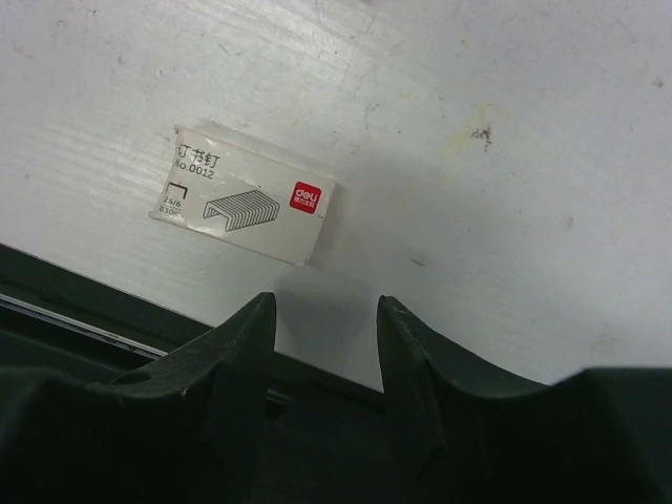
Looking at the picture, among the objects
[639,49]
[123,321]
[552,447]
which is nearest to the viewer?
[552,447]

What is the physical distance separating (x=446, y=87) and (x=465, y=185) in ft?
0.111

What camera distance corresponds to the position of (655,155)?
0.475ft

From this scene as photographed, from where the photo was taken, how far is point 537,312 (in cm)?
16.1

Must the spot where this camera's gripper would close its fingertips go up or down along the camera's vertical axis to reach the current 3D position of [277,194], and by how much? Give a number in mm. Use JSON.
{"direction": "up", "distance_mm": 36}

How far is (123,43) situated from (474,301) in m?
0.152

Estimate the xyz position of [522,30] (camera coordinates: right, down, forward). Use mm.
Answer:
(61, -71, 133)

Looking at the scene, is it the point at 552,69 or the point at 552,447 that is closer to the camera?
the point at 552,447

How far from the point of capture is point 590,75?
0.137 m

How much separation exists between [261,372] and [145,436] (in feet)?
0.230

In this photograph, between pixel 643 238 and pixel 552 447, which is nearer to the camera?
pixel 552 447

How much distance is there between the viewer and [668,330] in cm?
16.4

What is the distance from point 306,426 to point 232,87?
0.137m

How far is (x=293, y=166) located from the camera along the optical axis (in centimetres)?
13.0

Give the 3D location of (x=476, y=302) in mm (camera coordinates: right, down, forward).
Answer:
(55, 20, 160)

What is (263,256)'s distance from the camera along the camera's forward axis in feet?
0.503

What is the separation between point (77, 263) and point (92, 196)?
2.7 centimetres

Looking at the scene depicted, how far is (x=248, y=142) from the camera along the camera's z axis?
0.141m

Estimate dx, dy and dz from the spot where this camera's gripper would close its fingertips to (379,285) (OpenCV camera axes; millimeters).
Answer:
(20, -6, 8)

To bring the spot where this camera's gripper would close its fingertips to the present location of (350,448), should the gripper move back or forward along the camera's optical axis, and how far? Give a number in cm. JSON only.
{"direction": "forward", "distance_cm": 3.1}

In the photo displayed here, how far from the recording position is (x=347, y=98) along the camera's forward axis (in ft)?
0.452

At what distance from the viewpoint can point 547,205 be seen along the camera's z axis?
5.87 inches

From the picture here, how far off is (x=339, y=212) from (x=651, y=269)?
0.400 ft

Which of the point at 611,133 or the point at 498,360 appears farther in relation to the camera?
the point at 498,360

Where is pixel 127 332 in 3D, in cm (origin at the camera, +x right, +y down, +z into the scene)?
(-8.1, 3.2, 16.2)

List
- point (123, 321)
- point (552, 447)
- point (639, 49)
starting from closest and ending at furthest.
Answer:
1. point (552, 447)
2. point (639, 49)
3. point (123, 321)

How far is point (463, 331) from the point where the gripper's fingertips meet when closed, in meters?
0.057
